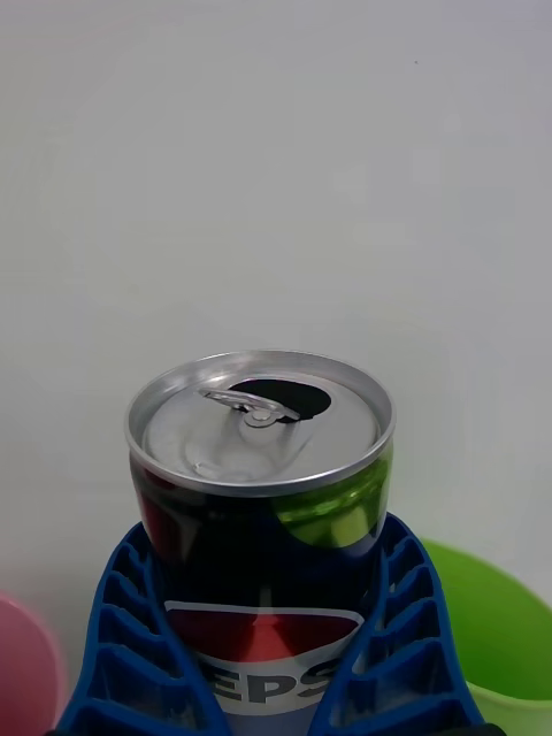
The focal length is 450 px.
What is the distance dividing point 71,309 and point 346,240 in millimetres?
188

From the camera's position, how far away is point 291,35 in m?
0.289

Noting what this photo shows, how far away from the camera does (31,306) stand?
0.880 ft

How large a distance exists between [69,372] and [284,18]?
0.262 metres

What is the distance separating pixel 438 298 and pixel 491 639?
0.927 ft

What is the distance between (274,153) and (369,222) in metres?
0.081

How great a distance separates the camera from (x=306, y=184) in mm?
306

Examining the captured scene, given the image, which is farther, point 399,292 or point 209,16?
point 399,292

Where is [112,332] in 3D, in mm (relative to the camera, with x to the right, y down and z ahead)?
(-102, -24, 284)

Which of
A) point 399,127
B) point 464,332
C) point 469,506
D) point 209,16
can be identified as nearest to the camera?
point 209,16

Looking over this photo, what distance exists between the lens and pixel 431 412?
1.264 ft

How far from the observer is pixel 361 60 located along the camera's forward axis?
0.996 feet

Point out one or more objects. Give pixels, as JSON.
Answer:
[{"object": "can", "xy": [260, 495]}]

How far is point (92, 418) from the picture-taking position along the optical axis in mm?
285

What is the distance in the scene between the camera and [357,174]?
0.313 meters

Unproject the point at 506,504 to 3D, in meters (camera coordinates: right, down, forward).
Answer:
(0.242, 0.139, 0.468)

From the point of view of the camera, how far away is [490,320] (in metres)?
0.384

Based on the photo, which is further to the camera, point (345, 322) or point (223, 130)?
point (345, 322)
